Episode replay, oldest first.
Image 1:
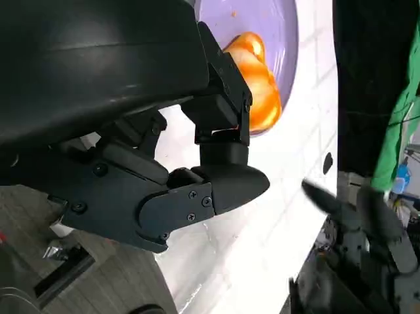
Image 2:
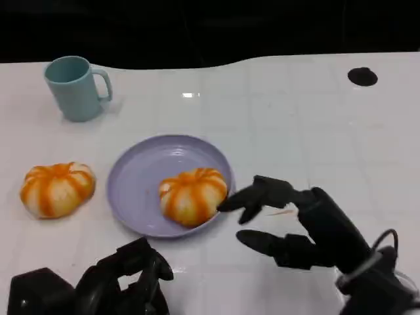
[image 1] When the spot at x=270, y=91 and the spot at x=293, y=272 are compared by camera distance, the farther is the spot at x=293, y=272.
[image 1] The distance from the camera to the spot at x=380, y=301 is 0.196 m.
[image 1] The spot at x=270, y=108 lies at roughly 0.278 m from the camera.
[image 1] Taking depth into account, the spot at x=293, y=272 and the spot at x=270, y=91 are 0.488 m apart.
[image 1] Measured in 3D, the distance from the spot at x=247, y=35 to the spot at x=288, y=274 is 0.518 m.
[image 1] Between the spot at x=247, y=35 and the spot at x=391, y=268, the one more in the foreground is the spot at x=391, y=268.
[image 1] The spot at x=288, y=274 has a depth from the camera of 0.579 m.
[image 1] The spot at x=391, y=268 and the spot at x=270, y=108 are 0.179 m apart.
